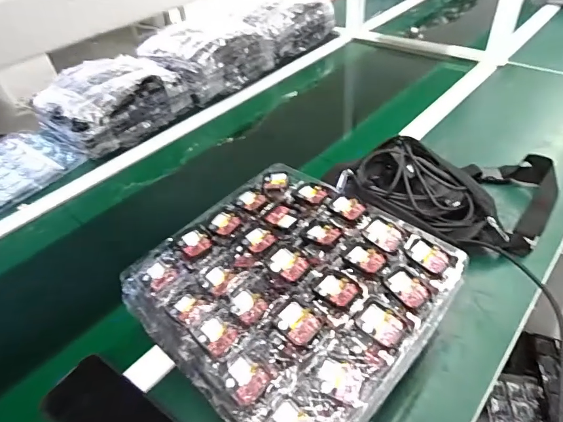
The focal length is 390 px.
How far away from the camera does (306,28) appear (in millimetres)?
1137

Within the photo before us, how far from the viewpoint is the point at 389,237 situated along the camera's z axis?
1.435 feet

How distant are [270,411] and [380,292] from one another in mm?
153

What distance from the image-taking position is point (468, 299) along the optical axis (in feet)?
1.687

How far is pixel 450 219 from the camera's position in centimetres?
54.1

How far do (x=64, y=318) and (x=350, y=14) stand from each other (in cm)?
122.0

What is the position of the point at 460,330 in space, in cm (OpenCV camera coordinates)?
(22.5, 15.0, 48.5)

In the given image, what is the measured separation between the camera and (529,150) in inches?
38.71

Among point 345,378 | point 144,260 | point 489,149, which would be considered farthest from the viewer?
point 489,149

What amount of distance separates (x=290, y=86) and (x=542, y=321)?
1.045 meters

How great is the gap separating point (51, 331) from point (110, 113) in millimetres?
607

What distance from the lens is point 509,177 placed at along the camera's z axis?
2.210ft

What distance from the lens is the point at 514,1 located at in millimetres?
944

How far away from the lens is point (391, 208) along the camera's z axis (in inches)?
21.11

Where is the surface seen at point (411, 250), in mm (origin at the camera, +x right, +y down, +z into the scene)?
(140, 43, 416)

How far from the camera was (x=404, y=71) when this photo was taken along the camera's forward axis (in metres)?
1.211

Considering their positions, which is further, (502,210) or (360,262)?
(502,210)

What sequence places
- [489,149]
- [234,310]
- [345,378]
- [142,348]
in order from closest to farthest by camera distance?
[345,378] < [234,310] < [142,348] < [489,149]

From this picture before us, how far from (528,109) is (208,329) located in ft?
3.200

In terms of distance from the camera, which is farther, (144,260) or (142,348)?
(142,348)

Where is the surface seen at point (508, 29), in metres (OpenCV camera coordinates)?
(0.574, -0.458, 0.977)

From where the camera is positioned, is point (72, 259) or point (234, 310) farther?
point (72, 259)

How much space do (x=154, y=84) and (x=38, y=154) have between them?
296 mm
